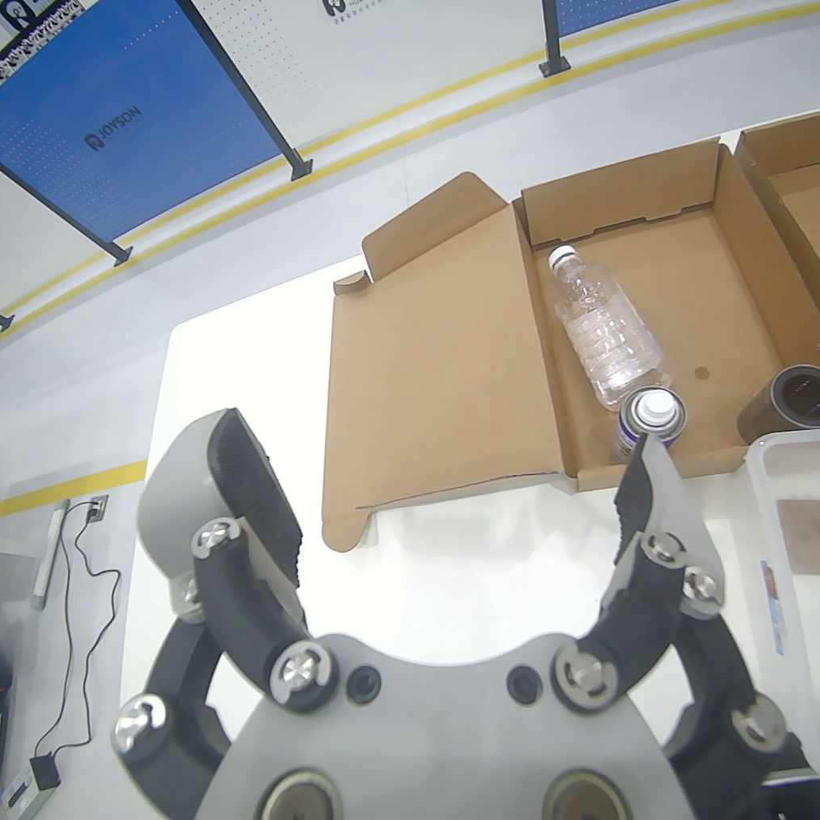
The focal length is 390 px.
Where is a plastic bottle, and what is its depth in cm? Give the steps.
Location: (617, 348)
Endpoints: (570, 337), (634, 306)
Size in pixels = √((634 − 570)² + (337 − 306)²) = 71 px
True size ≈ 6.2 cm
Depth = focal length × true size ÷ size in pixels = 390 × 6.2 ÷ 71 = 34.1 cm
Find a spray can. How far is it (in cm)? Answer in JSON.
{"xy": [653, 410], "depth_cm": 26.0}
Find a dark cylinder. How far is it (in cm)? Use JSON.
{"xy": [801, 395], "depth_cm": 27.4}
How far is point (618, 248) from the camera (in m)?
0.433
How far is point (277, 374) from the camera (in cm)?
52.6
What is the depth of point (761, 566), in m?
0.296
